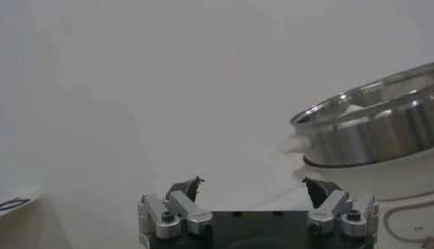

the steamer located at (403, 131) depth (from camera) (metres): 0.323
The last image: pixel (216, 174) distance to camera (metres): 0.737
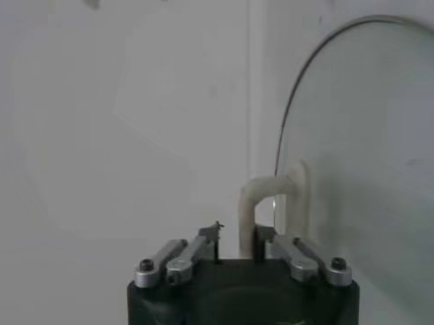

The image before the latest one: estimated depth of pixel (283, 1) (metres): 0.719
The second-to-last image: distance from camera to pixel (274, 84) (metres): 0.731
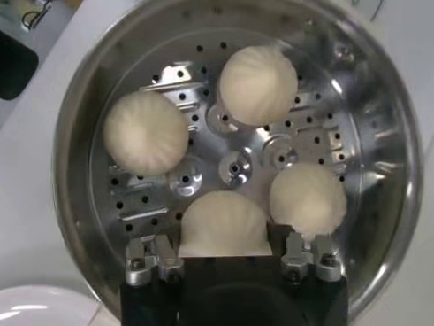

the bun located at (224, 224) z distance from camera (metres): 0.228
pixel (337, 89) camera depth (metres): 0.303
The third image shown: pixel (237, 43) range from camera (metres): 0.304
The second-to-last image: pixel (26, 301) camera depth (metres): 0.476
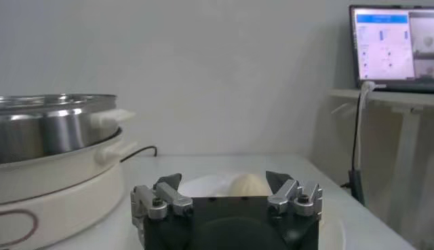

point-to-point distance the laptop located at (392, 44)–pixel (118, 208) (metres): 0.883
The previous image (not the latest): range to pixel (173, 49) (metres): 0.293
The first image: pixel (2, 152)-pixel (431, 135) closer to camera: pixel (431, 135)
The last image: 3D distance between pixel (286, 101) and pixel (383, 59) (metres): 0.312
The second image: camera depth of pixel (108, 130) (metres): 0.476
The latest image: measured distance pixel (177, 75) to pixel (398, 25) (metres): 0.716
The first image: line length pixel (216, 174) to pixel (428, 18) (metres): 0.759
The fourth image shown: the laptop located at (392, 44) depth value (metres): 0.696
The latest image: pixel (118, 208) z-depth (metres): 0.425
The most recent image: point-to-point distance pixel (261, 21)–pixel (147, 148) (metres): 0.554
